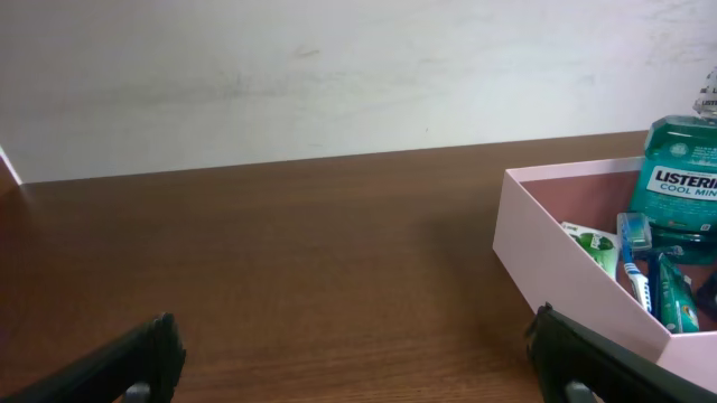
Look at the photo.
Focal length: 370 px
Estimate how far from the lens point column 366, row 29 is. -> 53.5 cm.
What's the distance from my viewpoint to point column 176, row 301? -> 35.2 cm.
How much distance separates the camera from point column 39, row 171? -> 62.8 cm.
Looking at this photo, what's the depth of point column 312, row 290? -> 35.0 cm.
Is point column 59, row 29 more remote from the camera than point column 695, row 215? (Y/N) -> Y.
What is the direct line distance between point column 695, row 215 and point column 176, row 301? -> 49.0 cm.
